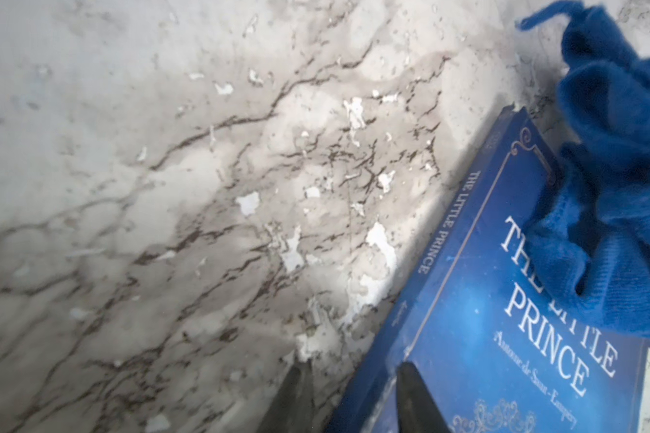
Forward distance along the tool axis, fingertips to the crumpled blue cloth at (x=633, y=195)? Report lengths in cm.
4.6 cm
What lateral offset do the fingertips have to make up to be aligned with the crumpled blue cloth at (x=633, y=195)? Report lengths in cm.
right: 10.7 cm
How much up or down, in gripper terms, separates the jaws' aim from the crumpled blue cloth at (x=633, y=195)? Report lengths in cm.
up: 3.0 cm
